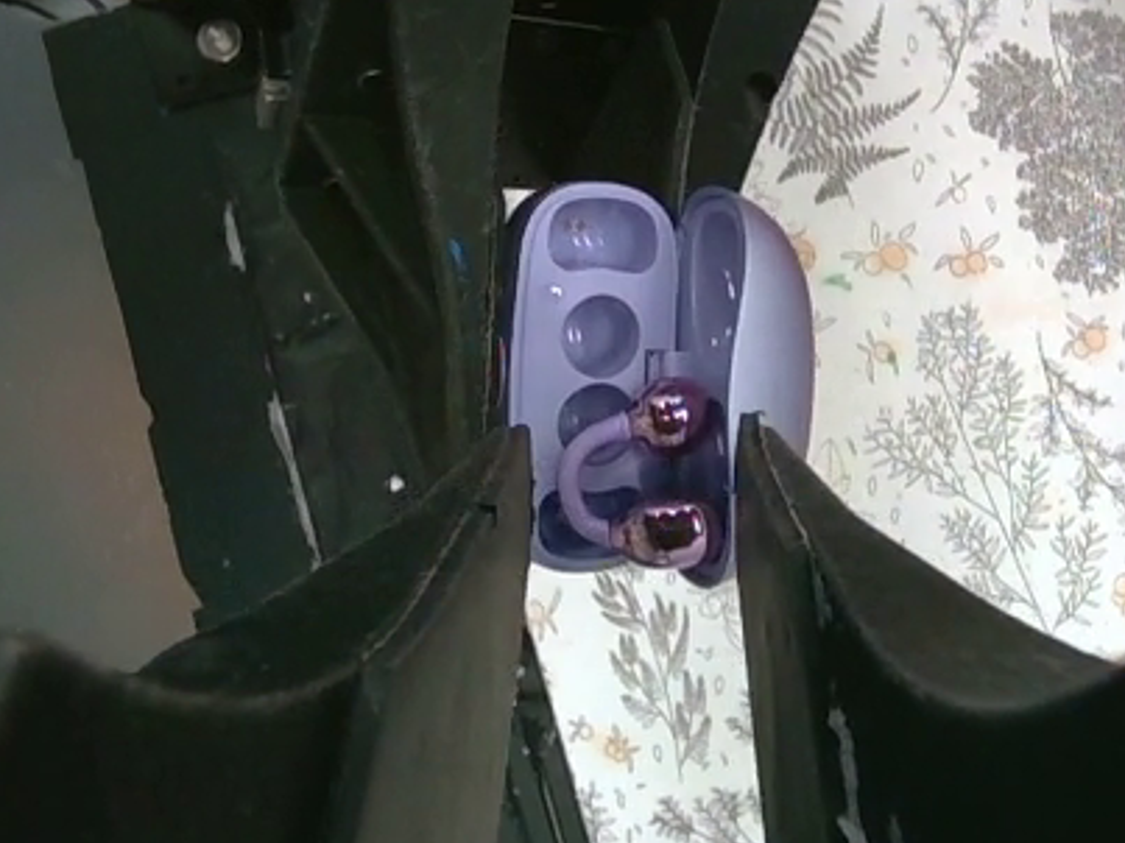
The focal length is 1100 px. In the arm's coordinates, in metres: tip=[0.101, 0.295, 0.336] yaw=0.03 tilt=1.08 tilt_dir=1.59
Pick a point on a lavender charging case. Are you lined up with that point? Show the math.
Lavender charging case: pixel (615, 286)
Spot straight below the gripper: (633, 459)
Offset right in the picture ≈ -0.003 m
Offset up in the picture ≈ 0.027 m
Picture right, in the arm's axes = (cos(yaw), sin(yaw)) = (cos(0.03), sin(0.03)) = (1.000, 0.030)
Picture up, in the arm's axes = (-sin(yaw), cos(yaw)) = (-0.030, 1.000)
Move = offset right × picture right + offset up × picture up = -0.003 × (1.000, 0.030) + 0.027 × (-0.030, 1.000) = (-0.004, 0.027) m
Goal = tip + move = (0.101, 0.295) + (-0.004, 0.027) = (0.097, 0.322) m
Length of the move = √((-0.004)² + 0.027²) = 0.027 m
Lined up (within 0.02 m)? 0.027 ≥ 0.02, so no
